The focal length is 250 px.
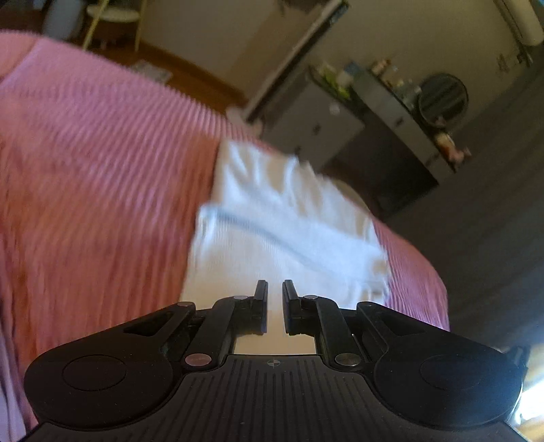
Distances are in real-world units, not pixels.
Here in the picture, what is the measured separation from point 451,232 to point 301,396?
5.323ft

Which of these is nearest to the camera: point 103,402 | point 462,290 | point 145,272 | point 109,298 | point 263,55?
point 103,402

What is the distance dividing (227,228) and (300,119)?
1.124m

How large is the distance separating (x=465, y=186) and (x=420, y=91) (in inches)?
25.94

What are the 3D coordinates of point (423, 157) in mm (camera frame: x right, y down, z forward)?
(944, -421, 1355)

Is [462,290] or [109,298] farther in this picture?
[462,290]

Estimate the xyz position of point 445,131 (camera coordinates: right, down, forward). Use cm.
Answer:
(130.1, -70.4, 149.6)

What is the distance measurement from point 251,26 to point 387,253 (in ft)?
5.017

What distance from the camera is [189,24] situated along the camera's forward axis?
119.8cm

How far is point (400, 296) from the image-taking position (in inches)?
20.36

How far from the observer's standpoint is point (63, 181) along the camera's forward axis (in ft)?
0.722

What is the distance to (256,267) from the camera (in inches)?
12.84

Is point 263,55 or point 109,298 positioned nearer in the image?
point 109,298

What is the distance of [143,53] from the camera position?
1292mm

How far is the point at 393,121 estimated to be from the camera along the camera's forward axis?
3.996ft

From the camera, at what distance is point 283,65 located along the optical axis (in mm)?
1195

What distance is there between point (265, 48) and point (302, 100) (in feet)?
1.832

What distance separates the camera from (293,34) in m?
1.262

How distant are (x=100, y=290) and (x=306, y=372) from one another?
22.7cm

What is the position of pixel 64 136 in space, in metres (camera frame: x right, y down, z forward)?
(-0.280, -0.118, 0.238)

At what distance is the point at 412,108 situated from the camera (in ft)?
4.233

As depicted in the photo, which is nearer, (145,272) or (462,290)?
(145,272)

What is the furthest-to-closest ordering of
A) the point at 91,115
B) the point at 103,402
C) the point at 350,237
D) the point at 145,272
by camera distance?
the point at 350,237
the point at 91,115
the point at 145,272
the point at 103,402
